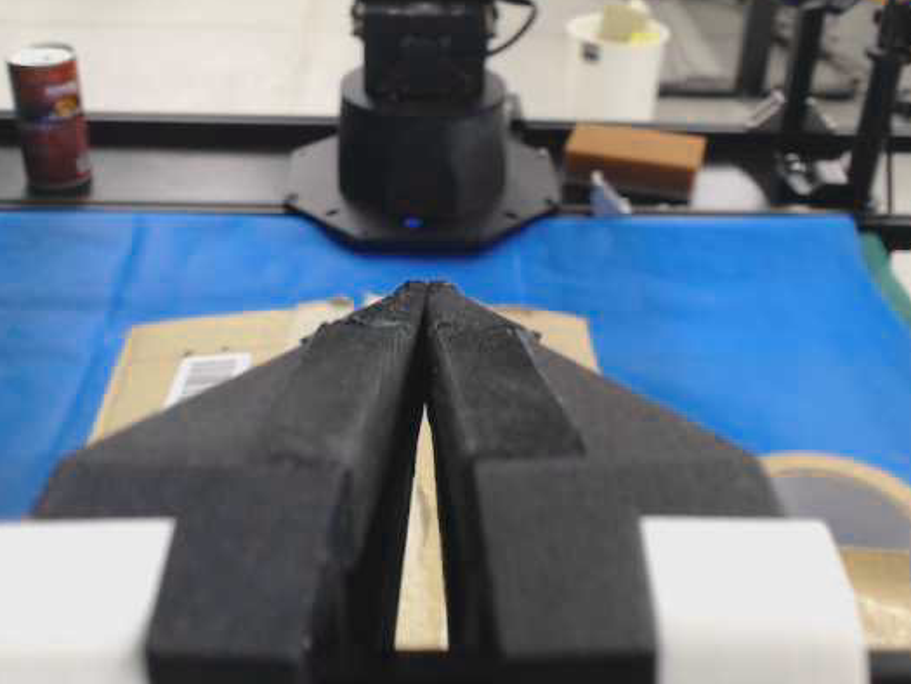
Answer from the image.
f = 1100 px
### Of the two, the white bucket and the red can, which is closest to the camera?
Should be the red can.

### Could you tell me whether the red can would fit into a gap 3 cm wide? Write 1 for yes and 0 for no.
0

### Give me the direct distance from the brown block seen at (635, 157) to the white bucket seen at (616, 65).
Around 175.1 cm.

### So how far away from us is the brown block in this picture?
Roughly 84.4 cm from the viewpoint.

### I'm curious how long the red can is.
I'd say 11.3 cm.

